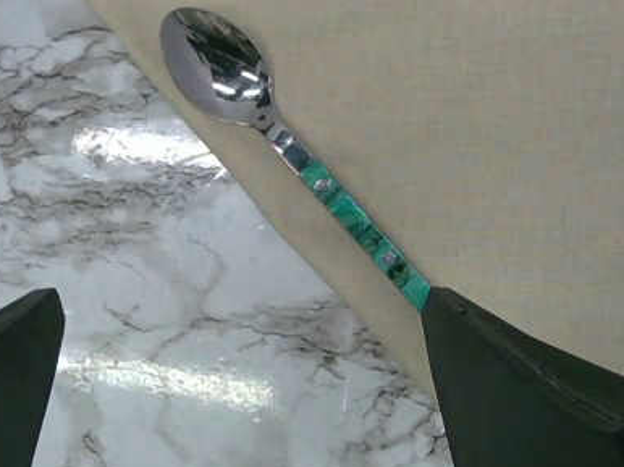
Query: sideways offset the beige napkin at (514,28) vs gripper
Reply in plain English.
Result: For the fingers to line up with the beige napkin, the hand should shift 12.2 cm right.
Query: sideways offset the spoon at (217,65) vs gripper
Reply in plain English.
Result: For the fingers to line up with the spoon at (217,65), the hand should shift 1.6 cm left.
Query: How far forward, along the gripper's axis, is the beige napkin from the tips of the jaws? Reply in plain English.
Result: The approach depth from the fingertips to the beige napkin is about 17.5 cm.
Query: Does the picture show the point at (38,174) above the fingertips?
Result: Yes.
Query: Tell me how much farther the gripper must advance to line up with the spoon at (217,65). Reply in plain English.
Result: The forward offset of the spoon at (217,65) from the gripper's fingertips along the tool axis is 16.8 cm.
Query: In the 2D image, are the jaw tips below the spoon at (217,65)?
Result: Yes.
